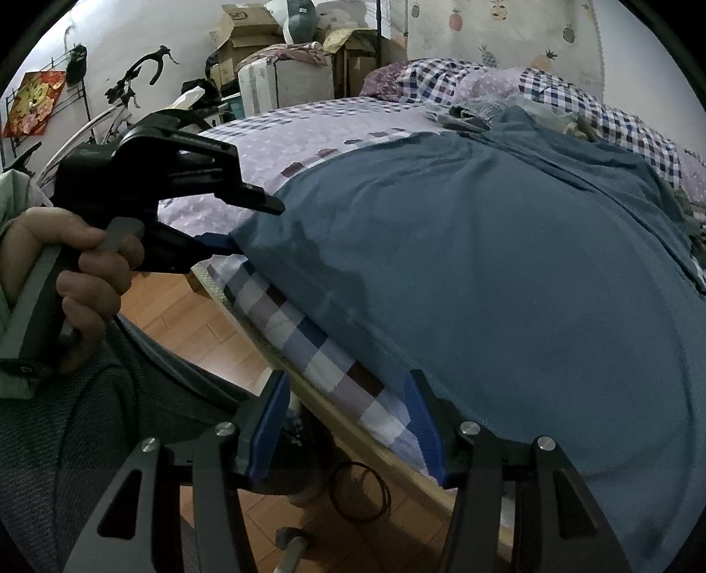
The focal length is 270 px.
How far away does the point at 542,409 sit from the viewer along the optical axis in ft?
0.345

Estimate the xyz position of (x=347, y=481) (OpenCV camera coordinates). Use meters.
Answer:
(-0.004, 0.407, 0.534)

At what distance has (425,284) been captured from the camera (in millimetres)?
155

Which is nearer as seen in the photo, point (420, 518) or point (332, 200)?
point (332, 200)

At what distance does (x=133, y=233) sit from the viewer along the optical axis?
0.395ft

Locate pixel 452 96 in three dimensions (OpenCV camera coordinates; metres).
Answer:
(0.356, -0.716, 0.670)

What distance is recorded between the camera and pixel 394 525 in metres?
0.456

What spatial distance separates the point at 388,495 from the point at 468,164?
2.105 ft

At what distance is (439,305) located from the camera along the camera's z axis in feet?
0.483

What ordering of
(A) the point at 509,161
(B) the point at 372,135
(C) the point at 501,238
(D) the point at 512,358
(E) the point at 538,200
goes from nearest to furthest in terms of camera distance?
(D) the point at 512,358 → (C) the point at 501,238 → (E) the point at 538,200 → (A) the point at 509,161 → (B) the point at 372,135

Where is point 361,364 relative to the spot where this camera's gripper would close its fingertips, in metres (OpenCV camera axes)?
(0.007, -0.001, 0.033)

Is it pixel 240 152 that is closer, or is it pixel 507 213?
pixel 507 213

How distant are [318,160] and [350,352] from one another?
0.695ft

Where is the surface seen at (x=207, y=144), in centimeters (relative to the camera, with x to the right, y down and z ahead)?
(-8.8, -10.0, 12.9)

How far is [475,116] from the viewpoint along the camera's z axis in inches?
17.07

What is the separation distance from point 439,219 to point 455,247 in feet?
0.092

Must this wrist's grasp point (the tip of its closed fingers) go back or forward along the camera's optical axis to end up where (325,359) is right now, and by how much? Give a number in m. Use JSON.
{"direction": "forward", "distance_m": 0.042}

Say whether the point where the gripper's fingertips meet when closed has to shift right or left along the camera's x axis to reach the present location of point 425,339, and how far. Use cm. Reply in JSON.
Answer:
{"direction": "right", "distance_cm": 4.0}

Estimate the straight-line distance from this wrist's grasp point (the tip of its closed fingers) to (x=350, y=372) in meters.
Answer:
0.034

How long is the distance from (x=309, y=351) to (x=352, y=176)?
157mm

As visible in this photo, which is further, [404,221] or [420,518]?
[420,518]

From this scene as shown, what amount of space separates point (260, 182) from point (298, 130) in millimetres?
169

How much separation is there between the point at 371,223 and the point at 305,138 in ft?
0.730

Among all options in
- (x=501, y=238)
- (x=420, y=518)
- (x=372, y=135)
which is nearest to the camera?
(x=501, y=238)

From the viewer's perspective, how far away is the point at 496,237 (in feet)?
0.535

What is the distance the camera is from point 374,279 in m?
0.168

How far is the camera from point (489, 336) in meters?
0.131
